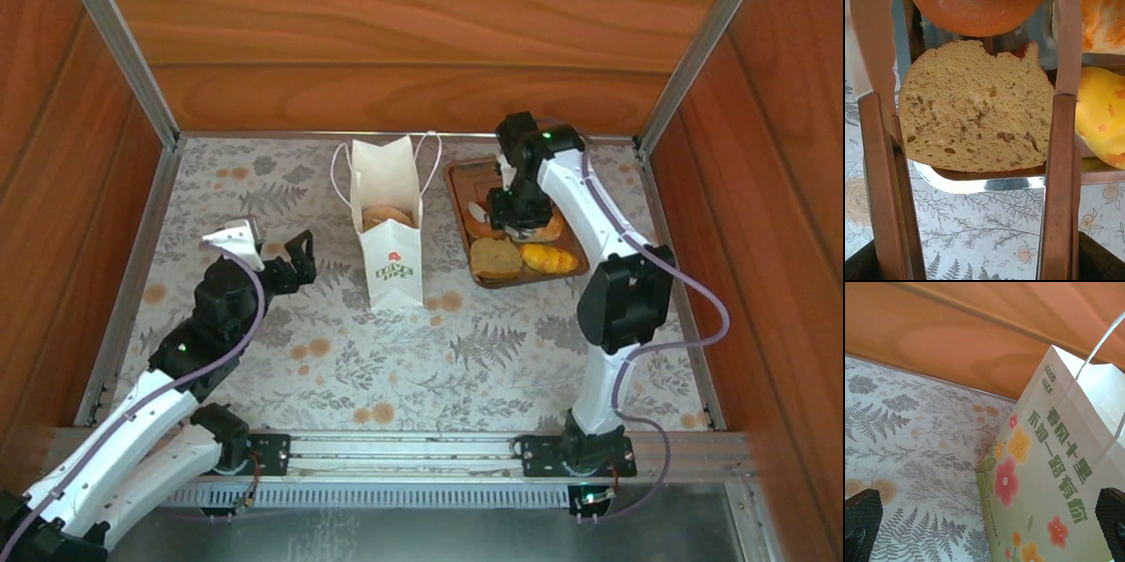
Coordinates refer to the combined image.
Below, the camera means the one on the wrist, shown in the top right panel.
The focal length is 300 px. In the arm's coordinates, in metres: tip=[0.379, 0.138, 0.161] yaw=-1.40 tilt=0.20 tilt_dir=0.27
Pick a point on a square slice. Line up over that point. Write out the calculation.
Square slice: pixel (972, 112)
Spot straight below the gripper: (981, 146)
Gap right in the picture ≈ -0.006 m
Gap up in the picture ≈ 0.023 m
Picture right, in the arm's axes = (cos(yaw), sin(yaw)) = (cos(-1.40), sin(-1.40)) = (0.170, -0.985)
Picture up, in the arm's axes = (-sin(yaw), cos(yaw)) = (0.985, 0.170)
Move = gap right × picture right + gap up × picture up = -0.006 × (0.170, -0.985) + 0.023 × (0.985, 0.170) = (0.022, 0.010) m
New position = tip + move = (0.379, 0.138) + (0.022, 0.010) = (0.401, 0.148) m
Length of the move = √(0.022² + 0.010²) = 0.024 m
Lined up before moving (within 0.02 m)? 0.024 ≥ 0.02, so no
